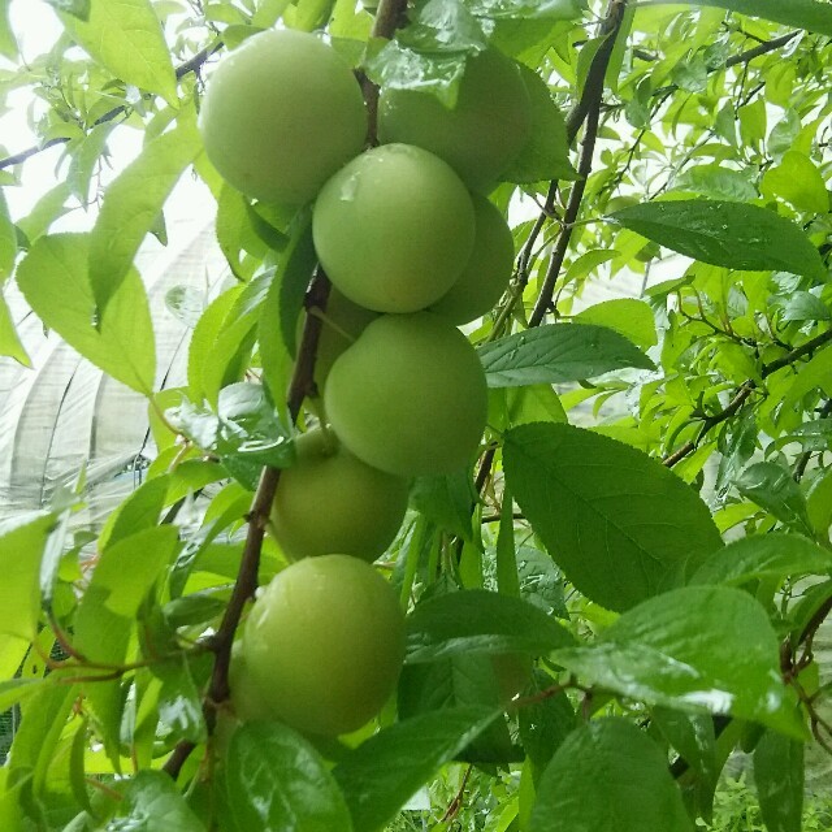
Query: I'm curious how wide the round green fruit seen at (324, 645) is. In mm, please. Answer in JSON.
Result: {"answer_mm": 41}
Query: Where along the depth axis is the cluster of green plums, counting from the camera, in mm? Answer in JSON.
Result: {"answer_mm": 353}
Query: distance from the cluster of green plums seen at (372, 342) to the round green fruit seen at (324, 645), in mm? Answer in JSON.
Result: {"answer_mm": 79}
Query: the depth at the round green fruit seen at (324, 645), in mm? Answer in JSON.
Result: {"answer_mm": 341}
